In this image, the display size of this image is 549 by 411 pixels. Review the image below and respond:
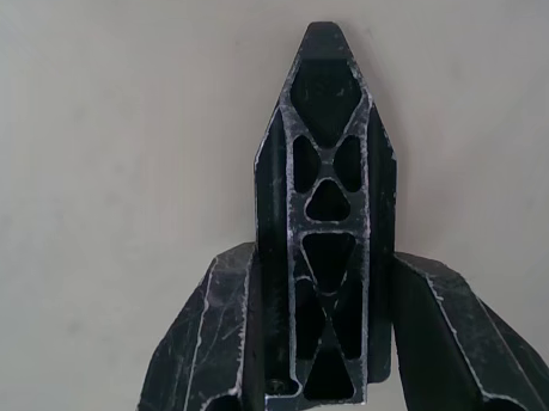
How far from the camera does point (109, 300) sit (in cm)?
11.1

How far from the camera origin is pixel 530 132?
91mm

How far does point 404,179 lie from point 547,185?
1.14 inches

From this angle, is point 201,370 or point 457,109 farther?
point 457,109

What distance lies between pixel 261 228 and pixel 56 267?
53 millimetres

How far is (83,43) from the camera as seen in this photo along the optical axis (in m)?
0.099

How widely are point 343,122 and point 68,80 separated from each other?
2.33 inches

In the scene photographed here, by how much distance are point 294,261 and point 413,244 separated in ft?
0.083

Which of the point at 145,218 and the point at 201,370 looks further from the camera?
the point at 145,218

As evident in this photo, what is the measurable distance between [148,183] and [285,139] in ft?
0.111

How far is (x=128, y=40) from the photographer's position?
0.097 metres

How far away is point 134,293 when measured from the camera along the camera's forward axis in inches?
4.30

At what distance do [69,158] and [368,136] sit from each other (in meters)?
0.065

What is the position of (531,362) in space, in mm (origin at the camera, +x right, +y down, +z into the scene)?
(36, 22, 63)

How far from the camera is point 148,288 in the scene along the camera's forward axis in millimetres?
108

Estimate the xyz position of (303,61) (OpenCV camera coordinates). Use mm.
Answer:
(5, -27, 88)

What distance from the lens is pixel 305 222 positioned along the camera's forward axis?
0.288 feet

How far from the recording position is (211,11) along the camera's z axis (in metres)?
0.094

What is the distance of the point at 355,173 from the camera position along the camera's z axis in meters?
0.087

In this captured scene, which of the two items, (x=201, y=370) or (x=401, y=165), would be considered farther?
(x=401, y=165)

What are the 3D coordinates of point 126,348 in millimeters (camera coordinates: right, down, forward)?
(-35, 34, 113)
